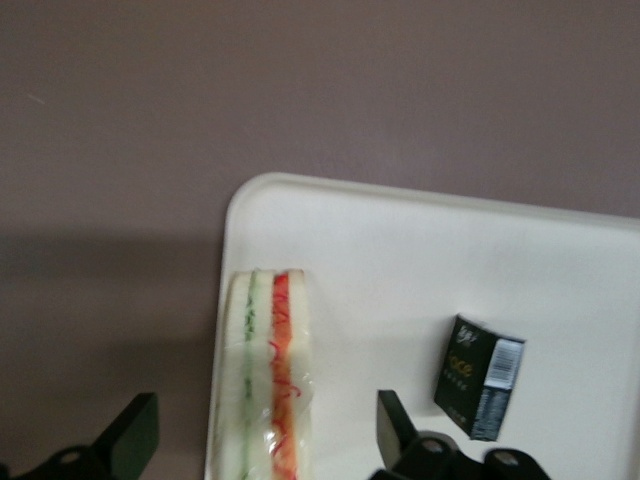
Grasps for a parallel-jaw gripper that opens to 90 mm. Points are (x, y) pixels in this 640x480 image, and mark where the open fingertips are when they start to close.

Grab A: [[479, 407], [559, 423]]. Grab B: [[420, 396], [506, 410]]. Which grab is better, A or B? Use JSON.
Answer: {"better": "B", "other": "finger_hits_object"}

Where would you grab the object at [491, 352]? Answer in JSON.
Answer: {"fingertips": [[447, 430], [493, 316]]}

